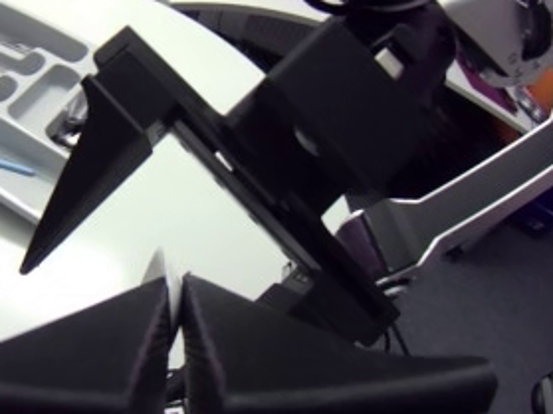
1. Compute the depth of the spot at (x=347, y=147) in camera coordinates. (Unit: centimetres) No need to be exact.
11 centimetres
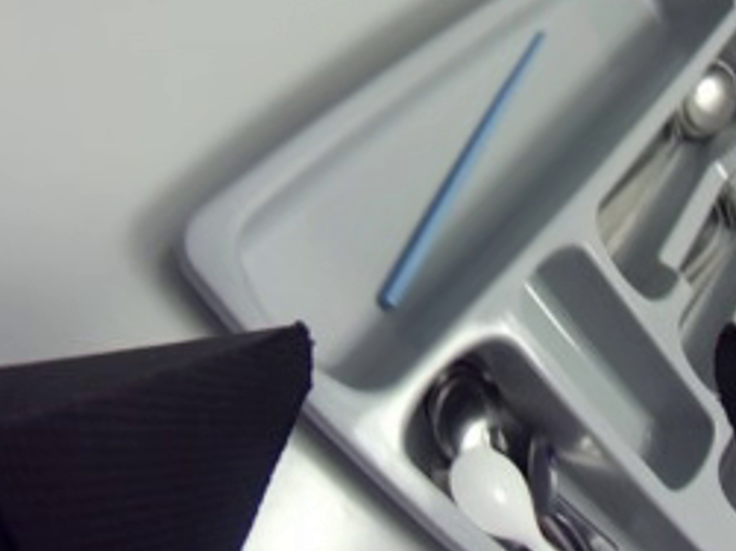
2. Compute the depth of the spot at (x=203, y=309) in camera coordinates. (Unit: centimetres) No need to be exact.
23 centimetres
